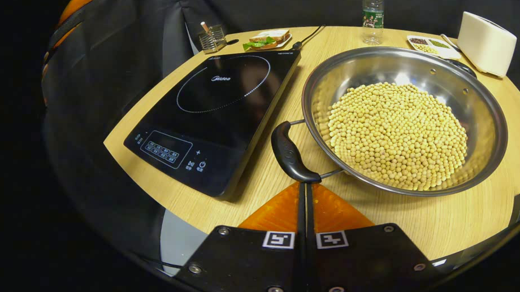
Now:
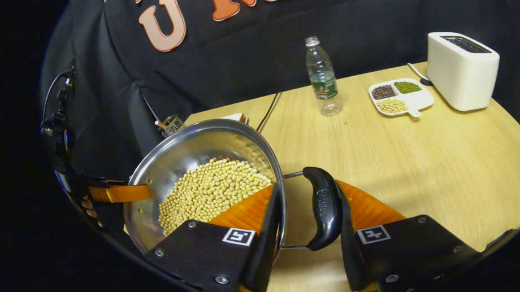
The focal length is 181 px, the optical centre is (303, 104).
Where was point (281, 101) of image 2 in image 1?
[324, 31]
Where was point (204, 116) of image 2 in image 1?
[243, 34]
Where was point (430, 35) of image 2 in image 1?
[465, 13]
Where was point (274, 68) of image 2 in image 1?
[324, 8]
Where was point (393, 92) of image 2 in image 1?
[427, 43]
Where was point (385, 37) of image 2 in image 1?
[426, 9]
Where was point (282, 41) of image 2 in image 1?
out of view
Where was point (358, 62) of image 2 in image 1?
[398, 22]
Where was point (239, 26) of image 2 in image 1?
out of view
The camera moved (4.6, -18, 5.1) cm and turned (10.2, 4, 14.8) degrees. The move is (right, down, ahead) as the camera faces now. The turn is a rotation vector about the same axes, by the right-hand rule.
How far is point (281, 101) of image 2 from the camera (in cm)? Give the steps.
Same point in image 1: (324, 31)
Lens distortion: too large to triangulate
Depth by eye ≈ 61.4 cm
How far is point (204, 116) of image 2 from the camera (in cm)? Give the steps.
Same point in image 1: (243, 34)
Lens distortion: too large to triangulate
Depth by eye ≈ 66.7 cm
